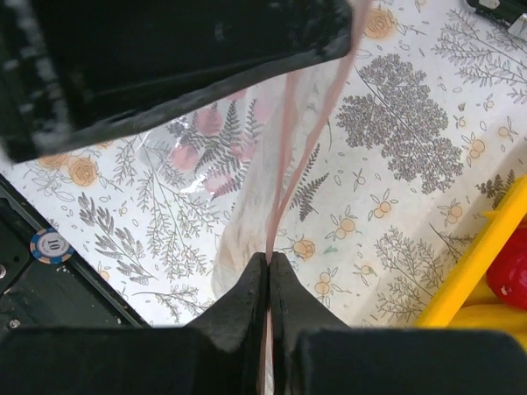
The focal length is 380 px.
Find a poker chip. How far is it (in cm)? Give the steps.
Location: (52, 250)
Opposite edges: (38, 259), (61, 237)
Span in the image = √((61 - 38)² + (259 - 237)²) = 32 px
Real span ≈ 2.9 cm
Depth = focal length · real span / span in the image = 380 · 2.9 / 32 = 34.4 cm
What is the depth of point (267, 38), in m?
0.086
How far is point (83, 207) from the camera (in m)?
0.368
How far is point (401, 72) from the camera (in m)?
0.336
